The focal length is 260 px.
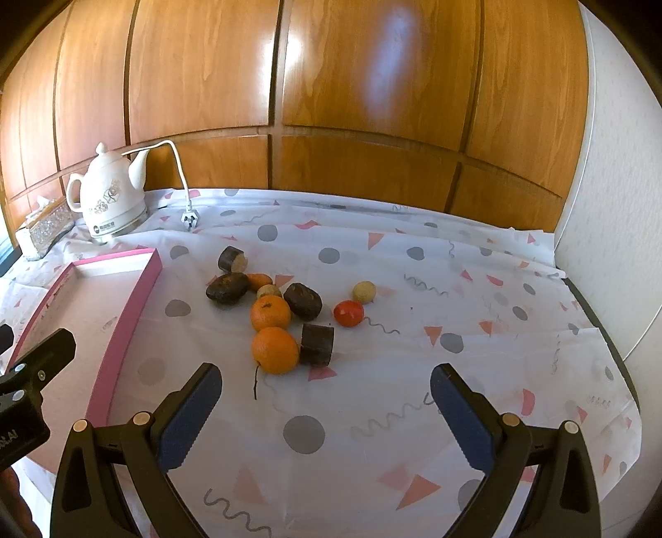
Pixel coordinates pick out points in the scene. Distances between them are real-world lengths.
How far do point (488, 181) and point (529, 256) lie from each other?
19.6 centimetres

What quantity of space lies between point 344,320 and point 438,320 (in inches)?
4.64

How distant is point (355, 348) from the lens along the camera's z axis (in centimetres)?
24.0

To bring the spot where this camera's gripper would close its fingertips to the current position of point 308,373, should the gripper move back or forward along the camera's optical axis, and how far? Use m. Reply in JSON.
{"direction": "forward", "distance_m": 0.083}

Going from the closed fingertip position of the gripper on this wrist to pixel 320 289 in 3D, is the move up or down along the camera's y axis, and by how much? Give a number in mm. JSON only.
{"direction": "up", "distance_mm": 36}

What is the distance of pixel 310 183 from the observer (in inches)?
19.25

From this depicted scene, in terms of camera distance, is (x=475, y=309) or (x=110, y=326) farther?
(x=475, y=309)

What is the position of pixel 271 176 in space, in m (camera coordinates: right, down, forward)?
(-0.111, -0.231, 0.480)

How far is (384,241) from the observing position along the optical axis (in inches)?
14.85

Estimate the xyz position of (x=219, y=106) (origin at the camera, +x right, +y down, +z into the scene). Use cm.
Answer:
(-21.2, -36.3, 37.8)

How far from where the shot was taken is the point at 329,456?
0.507 feet

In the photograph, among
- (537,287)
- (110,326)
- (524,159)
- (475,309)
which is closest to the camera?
(110,326)

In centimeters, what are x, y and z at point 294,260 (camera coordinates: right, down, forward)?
(-4.2, -3.9, 34.6)

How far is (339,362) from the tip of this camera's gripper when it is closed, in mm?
101

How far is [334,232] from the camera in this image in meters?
0.375

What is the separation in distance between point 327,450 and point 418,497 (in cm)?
7.9

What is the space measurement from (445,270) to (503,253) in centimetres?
14.7

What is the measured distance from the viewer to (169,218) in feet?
1.387

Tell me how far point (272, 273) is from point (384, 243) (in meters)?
0.174

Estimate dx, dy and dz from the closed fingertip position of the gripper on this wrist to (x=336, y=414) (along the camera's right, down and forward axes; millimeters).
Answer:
(7, 62, 54)

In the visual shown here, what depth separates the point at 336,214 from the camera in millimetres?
450

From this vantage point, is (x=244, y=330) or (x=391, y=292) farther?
(x=391, y=292)

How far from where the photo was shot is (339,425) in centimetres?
17.5

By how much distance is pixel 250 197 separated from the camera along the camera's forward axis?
470mm

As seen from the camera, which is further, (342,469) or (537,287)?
(537,287)

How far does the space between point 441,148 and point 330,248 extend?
32.5cm

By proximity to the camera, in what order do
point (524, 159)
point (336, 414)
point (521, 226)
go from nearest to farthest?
point (336, 414), point (524, 159), point (521, 226)
